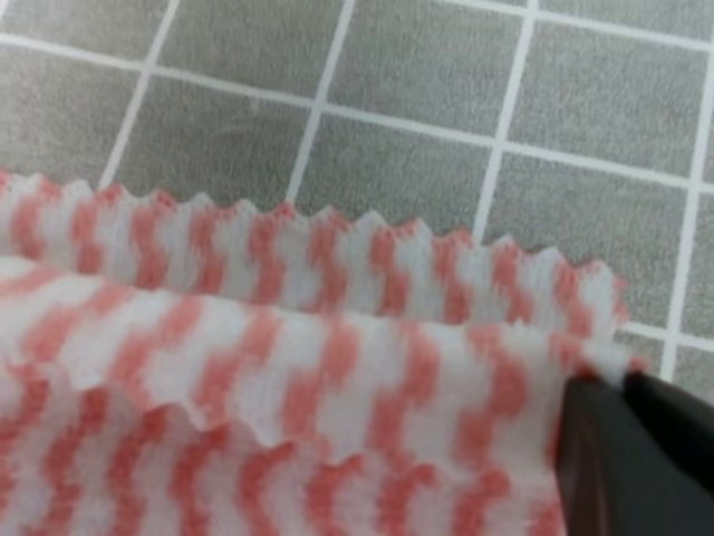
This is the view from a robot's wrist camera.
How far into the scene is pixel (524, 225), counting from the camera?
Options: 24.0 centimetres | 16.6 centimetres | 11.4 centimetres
16.6 centimetres
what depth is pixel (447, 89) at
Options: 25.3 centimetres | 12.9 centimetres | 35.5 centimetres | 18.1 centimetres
18.1 centimetres
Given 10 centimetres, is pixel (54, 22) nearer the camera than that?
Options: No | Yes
No
